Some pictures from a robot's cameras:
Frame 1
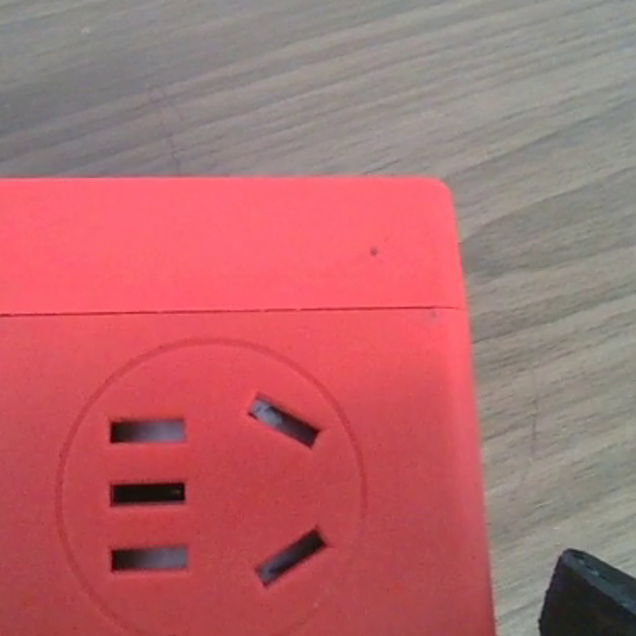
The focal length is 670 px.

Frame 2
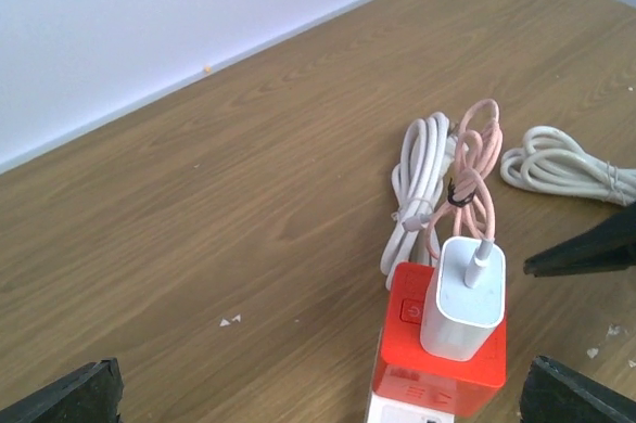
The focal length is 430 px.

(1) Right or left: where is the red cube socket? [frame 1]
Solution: left
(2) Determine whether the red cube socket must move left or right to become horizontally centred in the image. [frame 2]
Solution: left
